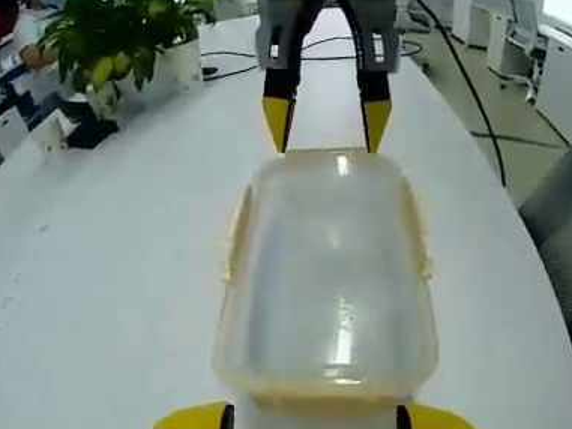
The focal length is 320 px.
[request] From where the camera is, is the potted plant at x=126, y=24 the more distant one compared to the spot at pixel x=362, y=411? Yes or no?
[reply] yes
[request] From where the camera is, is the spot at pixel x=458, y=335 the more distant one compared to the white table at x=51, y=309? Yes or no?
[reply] no
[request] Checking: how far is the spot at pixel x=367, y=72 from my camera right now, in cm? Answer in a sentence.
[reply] In camera coordinates, the spot at pixel x=367, y=72 has a depth of 20.1 cm.
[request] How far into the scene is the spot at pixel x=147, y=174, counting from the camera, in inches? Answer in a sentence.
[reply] The spot at pixel x=147, y=174 is at a depth of 15.8 in.
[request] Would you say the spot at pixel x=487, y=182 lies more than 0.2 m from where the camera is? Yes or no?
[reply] yes
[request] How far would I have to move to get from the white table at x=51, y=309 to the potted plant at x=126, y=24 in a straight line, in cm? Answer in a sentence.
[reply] The segment joining the white table at x=51, y=309 and the potted plant at x=126, y=24 has a length of 48.4 cm.
